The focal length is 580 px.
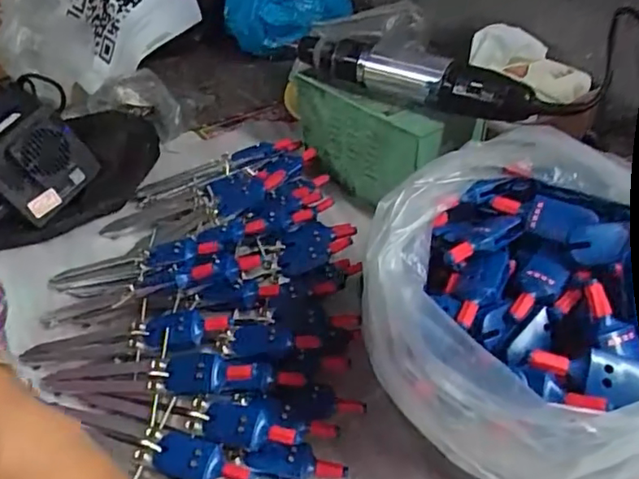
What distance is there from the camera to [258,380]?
35.4cm

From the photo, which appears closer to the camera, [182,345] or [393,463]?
[393,463]

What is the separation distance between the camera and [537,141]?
0.336m

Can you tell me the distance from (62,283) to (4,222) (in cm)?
8.0

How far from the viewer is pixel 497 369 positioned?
24.1 centimetres

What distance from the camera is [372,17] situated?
0.640 m

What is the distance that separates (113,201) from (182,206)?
0.239 ft

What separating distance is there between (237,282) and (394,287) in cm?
13.9

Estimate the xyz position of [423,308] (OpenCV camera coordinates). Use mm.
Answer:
(49, 32, 274)

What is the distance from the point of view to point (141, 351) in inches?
14.69

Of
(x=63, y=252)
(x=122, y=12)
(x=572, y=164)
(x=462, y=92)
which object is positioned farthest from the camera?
(x=122, y=12)

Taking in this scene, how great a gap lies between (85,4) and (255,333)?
60.3 centimetres

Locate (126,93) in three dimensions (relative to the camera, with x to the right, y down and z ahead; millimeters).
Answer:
(-226, -171, 677)

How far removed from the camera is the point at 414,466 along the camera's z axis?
13.05 inches

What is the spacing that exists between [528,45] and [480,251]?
340 millimetres

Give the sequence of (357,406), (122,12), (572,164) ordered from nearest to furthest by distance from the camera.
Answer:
(572,164), (357,406), (122,12)

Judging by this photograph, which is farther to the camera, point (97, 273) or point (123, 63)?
point (123, 63)

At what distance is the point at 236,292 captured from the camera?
0.396m

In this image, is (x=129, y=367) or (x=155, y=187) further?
(x=155, y=187)

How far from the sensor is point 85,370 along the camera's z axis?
37.3 cm

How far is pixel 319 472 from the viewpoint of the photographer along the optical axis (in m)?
0.329

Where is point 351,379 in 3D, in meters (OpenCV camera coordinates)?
(0.020, 0.088, 0.362)

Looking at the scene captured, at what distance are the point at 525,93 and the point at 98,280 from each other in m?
0.355
